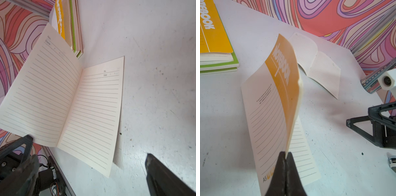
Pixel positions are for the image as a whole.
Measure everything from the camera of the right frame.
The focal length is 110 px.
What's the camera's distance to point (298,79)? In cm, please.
I'd say 8.0 centimeters.

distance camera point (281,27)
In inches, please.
About 17.9 inches from the camera.

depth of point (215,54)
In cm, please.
The camera is 19.6 centimeters from point (215,54).

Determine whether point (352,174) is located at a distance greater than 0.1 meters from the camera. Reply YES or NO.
YES

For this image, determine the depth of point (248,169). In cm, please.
Somewhere near 17.7 centimeters.

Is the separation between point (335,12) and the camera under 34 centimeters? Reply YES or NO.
NO

